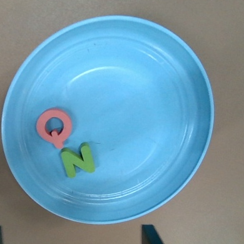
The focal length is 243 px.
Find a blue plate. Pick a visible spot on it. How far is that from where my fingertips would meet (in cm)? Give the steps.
Where the fingertips would meet: pixel (72, 230), depth ≈ 16.4 cm
Blue plate: pixel (136, 104), depth ≈ 23.3 cm
Ahead = object depth - fingertip depth = 23.3 - 16.4 = 6.9 cm
Right of the fingertips ≈ 5.8 cm
Down from the fingertips ≈ -9.7 cm
Total distance = √(ahead² + right² + down²) = √(6.9² + 5.8² + (-9.7)²) = 13.2 cm
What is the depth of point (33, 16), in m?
0.20
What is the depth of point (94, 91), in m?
0.22
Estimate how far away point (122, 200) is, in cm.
26.4
